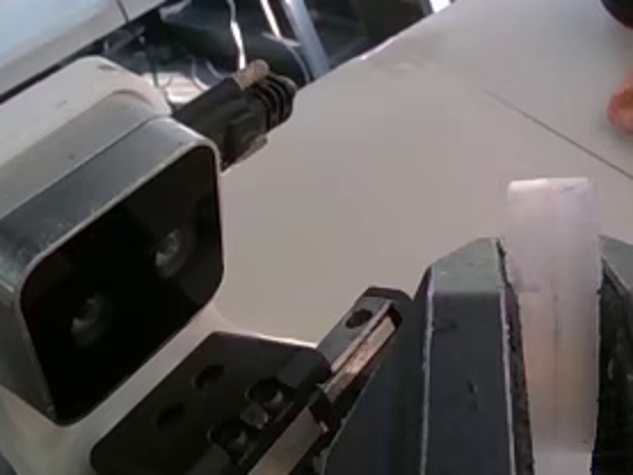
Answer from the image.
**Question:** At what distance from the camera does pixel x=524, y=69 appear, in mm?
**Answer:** 611 millimetres

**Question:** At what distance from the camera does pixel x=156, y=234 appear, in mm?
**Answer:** 148 millimetres

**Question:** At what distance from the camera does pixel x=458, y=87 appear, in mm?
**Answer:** 627 millimetres

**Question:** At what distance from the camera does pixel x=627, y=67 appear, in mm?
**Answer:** 562 millimetres

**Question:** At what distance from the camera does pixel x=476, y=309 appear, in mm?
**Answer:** 78 millimetres

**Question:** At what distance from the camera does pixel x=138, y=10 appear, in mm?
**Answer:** 1371 millimetres

